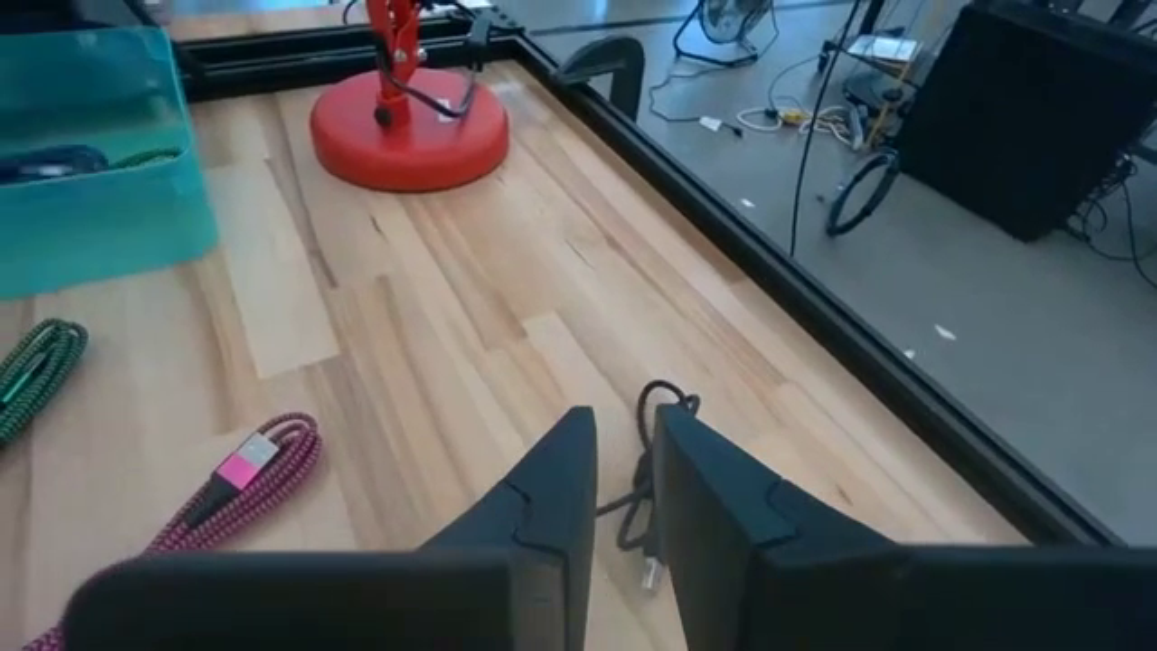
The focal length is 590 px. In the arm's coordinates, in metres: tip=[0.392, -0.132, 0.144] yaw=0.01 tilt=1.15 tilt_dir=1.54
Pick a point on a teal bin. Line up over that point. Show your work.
Teal bin: at (114, 223)
Where the gripper would land: below the image
Offset right in the image ≈ -0.248 m
Offset up in the image ≈ 0.197 m
Image right, in the arm's axes = (cos(yaw), sin(yaw)) = (cos(0.01), sin(0.01)) = (1.000, 0.010)
Image up, in the arm's axes = (-sin(yaw), cos(yaw)) = (-0.010, 1.000)
Move = offset right × image right + offset up × image up = -0.248 × (1.000, 0.010) + 0.197 × (-0.010, 1.000) = (-0.250, 0.195) m
Goal = tip + move = (0.392, -0.132) + (-0.250, 0.195) = (0.142, 0.063) m
Distance to move = √((-0.250)² + 0.195²) = 0.317 m
Already lined up (within 0.02 m)? 0.317 ≥ 0.02, so no
